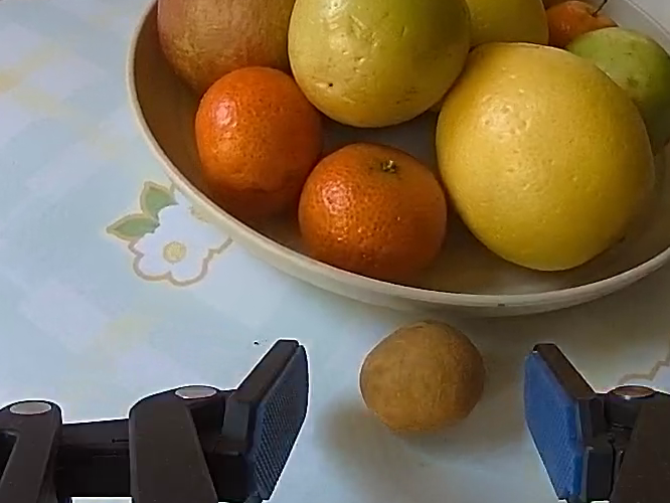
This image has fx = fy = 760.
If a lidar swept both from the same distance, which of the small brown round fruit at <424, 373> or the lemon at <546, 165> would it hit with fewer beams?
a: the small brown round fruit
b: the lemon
a: the small brown round fruit
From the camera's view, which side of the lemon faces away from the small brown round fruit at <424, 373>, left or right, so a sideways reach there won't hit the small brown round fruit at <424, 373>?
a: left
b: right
b: right
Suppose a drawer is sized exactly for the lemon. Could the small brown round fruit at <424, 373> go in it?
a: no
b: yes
b: yes
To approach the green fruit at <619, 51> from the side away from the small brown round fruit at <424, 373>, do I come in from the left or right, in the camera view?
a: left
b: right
b: right
